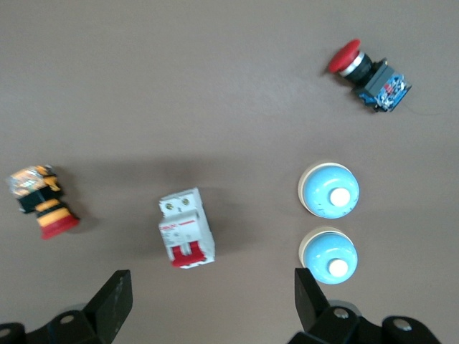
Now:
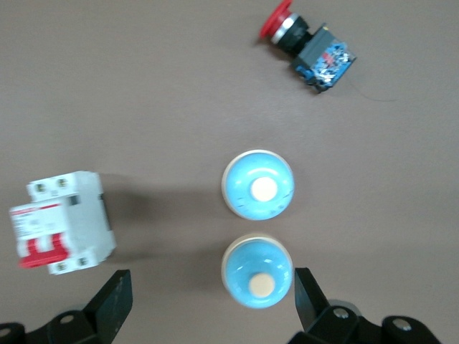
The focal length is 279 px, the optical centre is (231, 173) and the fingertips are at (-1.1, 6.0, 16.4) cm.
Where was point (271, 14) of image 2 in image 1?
[339, 51]
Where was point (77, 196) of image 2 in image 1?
[197, 210]
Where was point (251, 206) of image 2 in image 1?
[329, 209]
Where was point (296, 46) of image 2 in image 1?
[362, 79]
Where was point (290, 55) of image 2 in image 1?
[354, 84]
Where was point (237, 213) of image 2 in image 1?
[314, 214]
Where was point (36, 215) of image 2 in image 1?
[177, 229]
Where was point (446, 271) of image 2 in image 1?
out of view
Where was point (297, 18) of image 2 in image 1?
[364, 56]
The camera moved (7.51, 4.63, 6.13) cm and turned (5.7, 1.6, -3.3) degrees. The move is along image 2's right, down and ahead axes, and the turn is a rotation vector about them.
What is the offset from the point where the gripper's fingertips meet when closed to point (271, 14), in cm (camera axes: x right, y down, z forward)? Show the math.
In image 1: (339, 51)
Lens distortion: small
With the camera's turn undone = (339, 51) rotated by (-5.7, -1.6, 3.3) degrees = (332, 90)
Parallax in y = 90 - 14 = 76 px
Pixels from centre = 90 - 173 = -83 px
Depth = (focal length * move down - pixels from centre * move ahead) / parallax = (279 * 4.63 - (-83) * 6.13) / 76 = (1291.77 - (-508.79)) / 76 = 1800.56 / 76 = 23.7 cm
Right of the camera = (x - centre x) * depth / focal length = (271 - 231) * 23.7 / 279 = 3.4 cm
Down from the camera = (y - centre y) * depth / focal length = (14 - 173) * 23.7 / 279 = -13.5 cm
From the fingertips = (right, down, depth) - fingertips = (3.4, -13.5, 23.7) - (-1.1, 6.0, 16.4) = (4.5, -19.5, 7.3) cm
Between the fingers? no
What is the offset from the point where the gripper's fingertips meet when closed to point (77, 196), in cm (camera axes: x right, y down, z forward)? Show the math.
In image 1: (197, 210)
Lens distortion: small
With the camera's turn undone = (197, 210) rotated by (-5.7, -1.6, 3.3) degrees = (185, 237)
Parallax in x = 185 - 77 = 108 px
Pixels from centre = 185 - 231 = -46 px
Depth = (focal length * move right - pixels from centre * move ahead) / parallax = (279 * 7.51 - (-46) * 6.13) / 108 = (2095.29 - (-281.98)) / 108 = 2377.27 / 108 = 22.0 cm
Right of the camera = (x - centre x) * depth / focal length = (77 - 231) * 22.0 / 279 = -12.1 cm
Down from the camera = (y - centre y) * depth / focal length = (196 - 173) * 22.0 / 279 = 1.8 cm
From the fingertips = (right, down, depth) - fingertips = (-12.1, 1.8, 22.0) - (-1.1, 6.0, 16.4) = (-11.0, -4.2, 5.6) cm
Between the fingers? no
